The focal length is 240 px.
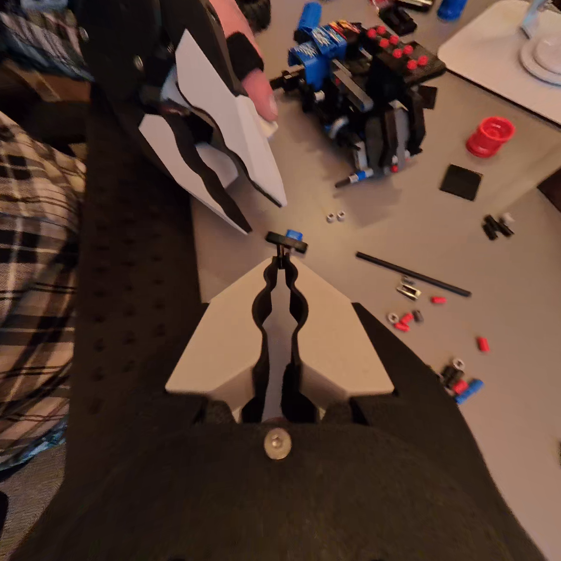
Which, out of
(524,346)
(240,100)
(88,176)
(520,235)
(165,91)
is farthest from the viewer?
(88,176)

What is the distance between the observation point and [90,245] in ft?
0.69

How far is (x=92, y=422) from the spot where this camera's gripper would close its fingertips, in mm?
175

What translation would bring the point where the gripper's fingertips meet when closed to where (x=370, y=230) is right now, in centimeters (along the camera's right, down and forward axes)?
(8.4, -3.2, 7.0)

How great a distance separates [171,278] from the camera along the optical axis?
0.20 meters

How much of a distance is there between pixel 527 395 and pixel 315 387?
204 mm

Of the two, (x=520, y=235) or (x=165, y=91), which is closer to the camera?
(x=165, y=91)

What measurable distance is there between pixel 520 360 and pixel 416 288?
88 mm

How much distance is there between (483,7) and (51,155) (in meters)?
0.57

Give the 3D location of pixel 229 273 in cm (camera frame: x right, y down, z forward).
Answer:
(-4.7, -0.7, 21.7)

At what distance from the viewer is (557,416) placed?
0.17 m

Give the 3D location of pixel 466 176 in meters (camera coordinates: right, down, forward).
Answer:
(0.183, -0.102, 0.232)

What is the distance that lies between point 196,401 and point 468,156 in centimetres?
32.3

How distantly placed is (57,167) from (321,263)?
0.29 m

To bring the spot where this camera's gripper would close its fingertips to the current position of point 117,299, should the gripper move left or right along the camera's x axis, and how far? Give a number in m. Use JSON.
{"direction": "left", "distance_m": 0.134}

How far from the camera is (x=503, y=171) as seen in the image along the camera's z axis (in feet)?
0.77

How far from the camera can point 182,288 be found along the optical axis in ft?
0.65

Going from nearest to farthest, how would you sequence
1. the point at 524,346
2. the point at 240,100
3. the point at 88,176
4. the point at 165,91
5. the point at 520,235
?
1. the point at 240,100
2. the point at 165,91
3. the point at 524,346
4. the point at 520,235
5. the point at 88,176

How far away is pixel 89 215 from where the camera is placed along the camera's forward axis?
0.22 m

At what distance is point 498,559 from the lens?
0.04m

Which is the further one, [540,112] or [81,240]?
[540,112]

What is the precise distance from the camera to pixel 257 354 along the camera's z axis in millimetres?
73

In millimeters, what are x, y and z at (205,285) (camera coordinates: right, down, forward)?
(-68, 4, 215)

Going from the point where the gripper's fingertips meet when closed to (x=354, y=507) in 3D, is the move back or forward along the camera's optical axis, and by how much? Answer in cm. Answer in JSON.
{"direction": "back", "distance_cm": 11.1}

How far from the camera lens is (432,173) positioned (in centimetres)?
23.8

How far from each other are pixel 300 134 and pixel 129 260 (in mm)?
221

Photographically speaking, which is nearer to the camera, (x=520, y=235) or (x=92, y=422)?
(x=92, y=422)
